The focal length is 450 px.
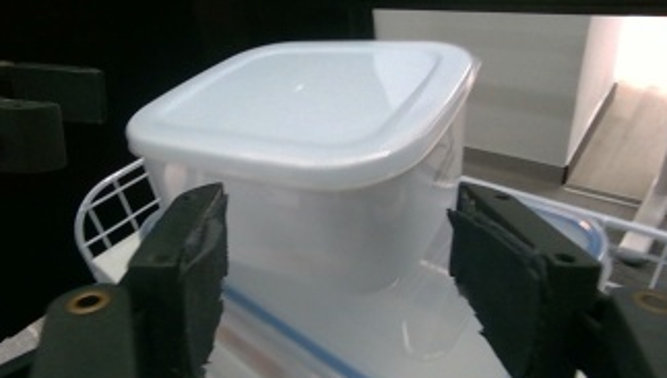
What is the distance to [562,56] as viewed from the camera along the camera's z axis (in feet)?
4.75

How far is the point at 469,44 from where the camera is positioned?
5.187 feet

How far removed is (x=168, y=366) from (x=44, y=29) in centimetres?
120.9

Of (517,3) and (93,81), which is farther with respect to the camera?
(517,3)

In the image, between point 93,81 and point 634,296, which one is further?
point 93,81

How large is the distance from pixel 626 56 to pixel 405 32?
1.22 m

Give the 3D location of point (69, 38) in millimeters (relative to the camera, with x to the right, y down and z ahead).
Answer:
(-650, -371, 1057)

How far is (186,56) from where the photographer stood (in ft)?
4.38

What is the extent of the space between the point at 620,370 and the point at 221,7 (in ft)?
4.89

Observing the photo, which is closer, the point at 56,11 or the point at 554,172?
the point at 56,11

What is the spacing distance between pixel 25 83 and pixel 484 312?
0.20 meters

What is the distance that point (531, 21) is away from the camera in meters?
1.43

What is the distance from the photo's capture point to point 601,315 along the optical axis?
3.17 inches

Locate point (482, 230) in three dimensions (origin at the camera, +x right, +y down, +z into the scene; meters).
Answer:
(0.032, 0.009, 0.099)

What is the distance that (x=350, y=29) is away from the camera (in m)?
1.33

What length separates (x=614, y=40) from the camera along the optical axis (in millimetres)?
1761

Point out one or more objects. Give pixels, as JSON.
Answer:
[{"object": "tub", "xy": [310, 162]}]

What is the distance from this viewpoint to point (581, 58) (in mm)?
1425
